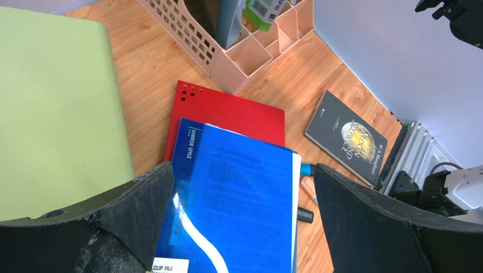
Operator: Tell me which is closer to the gripper: the red folder or the blue clip file.
Robot: The blue clip file
Operator: How far forward is the olive-green drawer chest, measured from the fingertips along where the gripper points?
Robot: Approx. 83 millimetres
Operator: How far is the olive-green drawer chest displaced sideways from the gripper fingers?
Robot: Left: 175 millimetres
